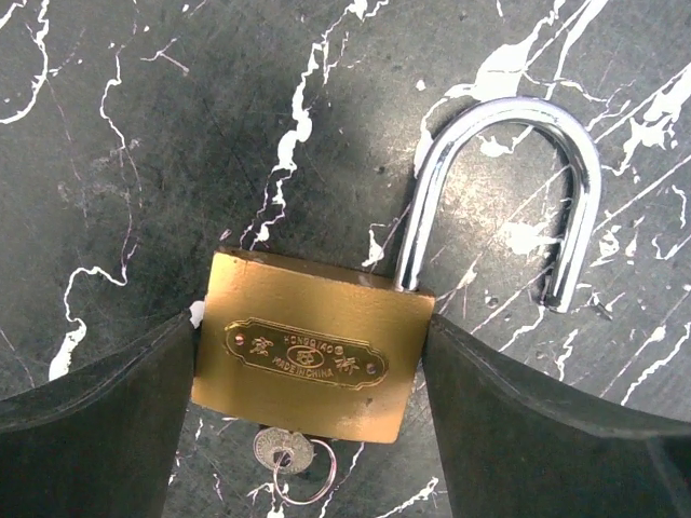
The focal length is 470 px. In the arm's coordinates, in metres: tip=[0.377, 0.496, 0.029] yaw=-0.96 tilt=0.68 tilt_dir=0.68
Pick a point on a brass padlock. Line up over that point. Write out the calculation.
Brass padlock: pixel (310, 363)
Spot straight below the gripper: (289, 319)
Offset right in the image ~ 0.007 m
Offset up in the image ~ -0.009 m
Image right, in the arm's axes = (cos(yaw), sin(yaw)) = (cos(-0.96), sin(-0.96)) = (0.574, -0.819)
Image up, in the arm's axes = (-sin(yaw), cos(yaw)) = (0.819, 0.574)
Move = offset right * image right + offset up * image up = 0.007 * (0.574, -0.819) + (-0.009) * (0.819, 0.574) = (-0.003, -0.011) m
Goal = tip + move = (0.377, 0.496) + (-0.003, -0.011) = (0.374, 0.485) m
Distance to move = sqrt((-0.003)**2 + (-0.011)**2) = 0.011 m
Already lined up (within 0.02 m)? 0.011 < 0.02, so yes
